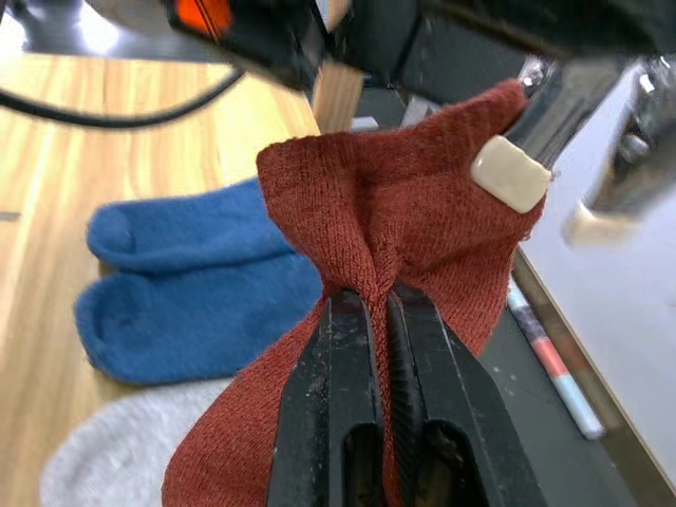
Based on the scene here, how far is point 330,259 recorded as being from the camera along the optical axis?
9.7cm

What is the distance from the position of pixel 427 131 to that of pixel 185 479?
103 mm

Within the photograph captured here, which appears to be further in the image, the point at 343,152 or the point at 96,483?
the point at 96,483

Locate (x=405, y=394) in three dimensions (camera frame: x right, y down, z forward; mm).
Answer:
(11, 23, 66)

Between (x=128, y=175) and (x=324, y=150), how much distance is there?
29.5 cm

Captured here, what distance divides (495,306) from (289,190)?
6.4 centimetres

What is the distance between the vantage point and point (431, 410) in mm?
60

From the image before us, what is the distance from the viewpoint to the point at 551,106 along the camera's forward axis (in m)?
0.100

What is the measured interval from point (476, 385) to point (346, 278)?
3.9 centimetres

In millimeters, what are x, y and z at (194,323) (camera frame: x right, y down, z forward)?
(-91, 46, 261)

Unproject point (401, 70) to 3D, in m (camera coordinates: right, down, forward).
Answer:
(0.015, -0.043, 0.098)

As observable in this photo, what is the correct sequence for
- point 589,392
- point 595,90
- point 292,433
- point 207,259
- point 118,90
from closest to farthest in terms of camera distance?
point 292,433
point 595,90
point 207,259
point 118,90
point 589,392

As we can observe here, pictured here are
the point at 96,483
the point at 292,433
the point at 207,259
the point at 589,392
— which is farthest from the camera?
the point at 589,392

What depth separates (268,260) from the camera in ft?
1.032

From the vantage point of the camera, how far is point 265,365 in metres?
0.103

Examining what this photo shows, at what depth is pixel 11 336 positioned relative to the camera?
0.249 metres

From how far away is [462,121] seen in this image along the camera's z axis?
10.2 cm

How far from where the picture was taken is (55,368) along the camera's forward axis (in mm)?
241

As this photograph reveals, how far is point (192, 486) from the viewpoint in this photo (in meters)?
0.094

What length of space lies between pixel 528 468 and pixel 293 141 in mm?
88

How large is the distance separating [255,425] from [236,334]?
0.176 meters

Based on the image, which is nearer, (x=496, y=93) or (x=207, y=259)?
(x=496, y=93)

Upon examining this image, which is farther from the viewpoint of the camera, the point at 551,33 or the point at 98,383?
the point at 98,383
